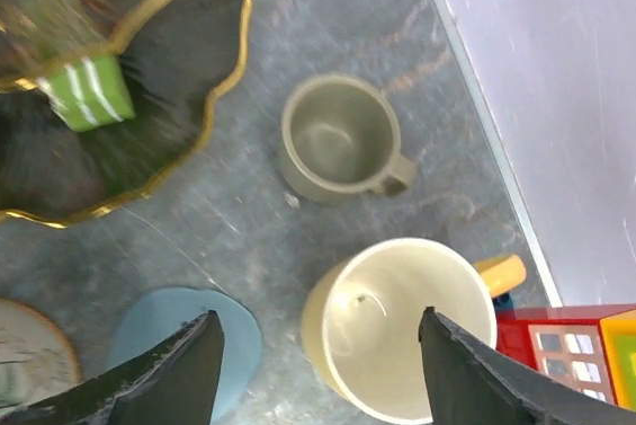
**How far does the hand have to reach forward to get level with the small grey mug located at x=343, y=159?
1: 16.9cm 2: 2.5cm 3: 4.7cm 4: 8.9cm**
1

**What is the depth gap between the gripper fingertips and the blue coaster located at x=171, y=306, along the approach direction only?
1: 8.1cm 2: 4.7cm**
1

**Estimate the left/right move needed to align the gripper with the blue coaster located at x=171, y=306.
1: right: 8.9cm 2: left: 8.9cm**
2

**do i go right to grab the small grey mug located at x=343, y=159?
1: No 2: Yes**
2

